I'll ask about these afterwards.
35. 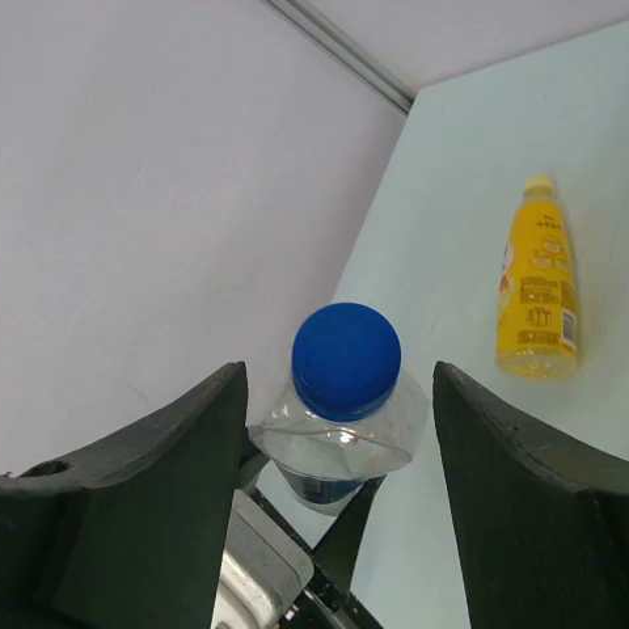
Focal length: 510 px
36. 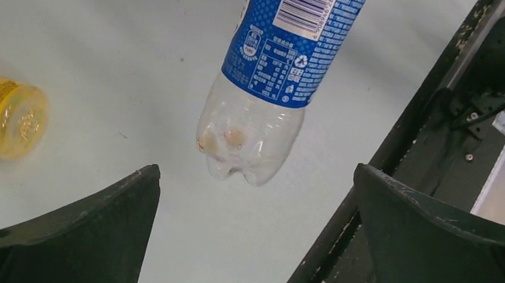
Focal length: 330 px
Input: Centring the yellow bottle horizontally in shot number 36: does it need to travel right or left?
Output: right
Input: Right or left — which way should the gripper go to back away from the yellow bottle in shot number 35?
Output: left
